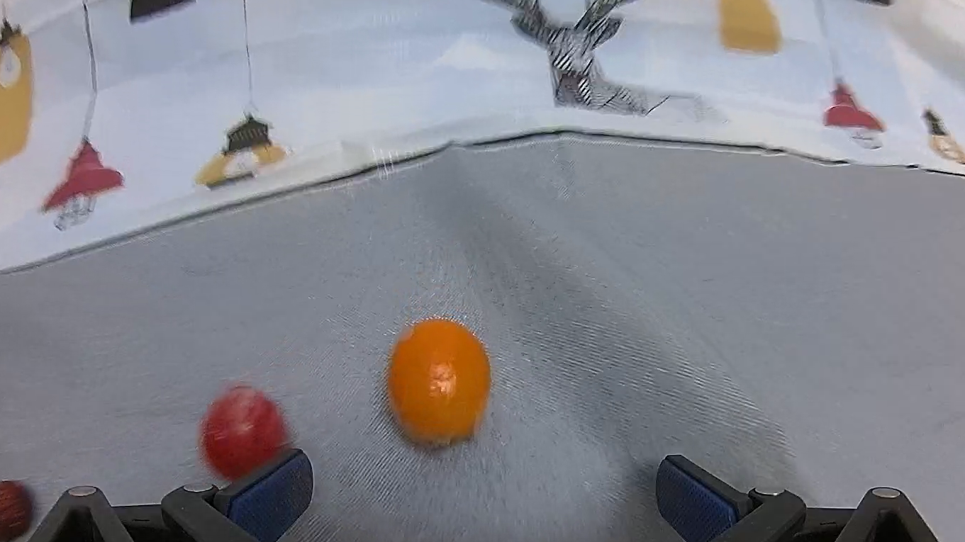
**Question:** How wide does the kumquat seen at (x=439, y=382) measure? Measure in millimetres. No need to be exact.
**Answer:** 33

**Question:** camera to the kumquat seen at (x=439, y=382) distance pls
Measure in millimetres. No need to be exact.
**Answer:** 161

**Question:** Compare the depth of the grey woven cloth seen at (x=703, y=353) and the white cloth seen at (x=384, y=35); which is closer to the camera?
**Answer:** grey woven cloth

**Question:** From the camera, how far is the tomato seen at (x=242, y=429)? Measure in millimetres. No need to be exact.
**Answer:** 157

